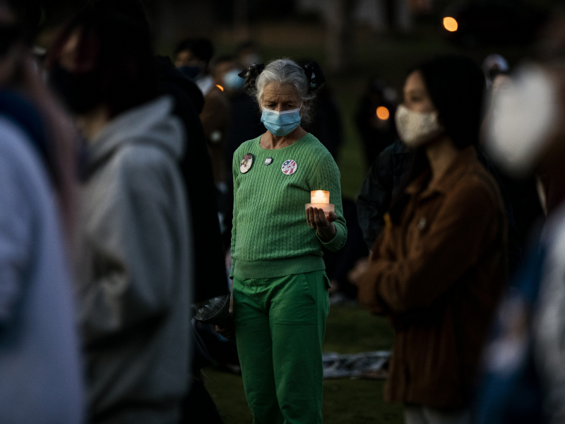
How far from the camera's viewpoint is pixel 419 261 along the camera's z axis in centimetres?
545

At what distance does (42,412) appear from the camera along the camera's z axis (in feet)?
11.5

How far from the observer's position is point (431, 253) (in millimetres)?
5426

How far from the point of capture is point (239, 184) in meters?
8.81

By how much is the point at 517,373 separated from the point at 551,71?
28.3 inches

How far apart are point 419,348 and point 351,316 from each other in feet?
37.2

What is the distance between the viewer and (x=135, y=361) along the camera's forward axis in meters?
4.43

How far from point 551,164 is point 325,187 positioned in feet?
14.8

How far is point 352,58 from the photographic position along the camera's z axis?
2736 inches

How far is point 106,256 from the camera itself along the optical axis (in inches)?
167

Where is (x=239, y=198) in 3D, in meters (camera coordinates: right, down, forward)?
(-0.24, -0.07, 8.67)

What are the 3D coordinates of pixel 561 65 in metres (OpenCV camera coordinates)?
(0.66, -0.35, 3.74)

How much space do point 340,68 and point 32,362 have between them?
64.8m

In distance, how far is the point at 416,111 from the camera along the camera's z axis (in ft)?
19.4

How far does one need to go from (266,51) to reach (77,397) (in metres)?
72.7

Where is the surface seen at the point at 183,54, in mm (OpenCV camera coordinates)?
(-922, -1460, 14718)

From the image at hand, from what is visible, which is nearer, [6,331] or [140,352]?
[6,331]

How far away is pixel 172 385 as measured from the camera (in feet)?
15.0

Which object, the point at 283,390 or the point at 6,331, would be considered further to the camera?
the point at 283,390

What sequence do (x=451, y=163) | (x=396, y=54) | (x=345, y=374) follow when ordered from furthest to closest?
(x=396, y=54) → (x=345, y=374) → (x=451, y=163)

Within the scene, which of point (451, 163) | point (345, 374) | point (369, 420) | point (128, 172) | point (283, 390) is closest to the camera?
point (128, 172)

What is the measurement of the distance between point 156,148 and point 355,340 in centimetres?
1087

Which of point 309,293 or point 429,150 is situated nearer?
point 429,150
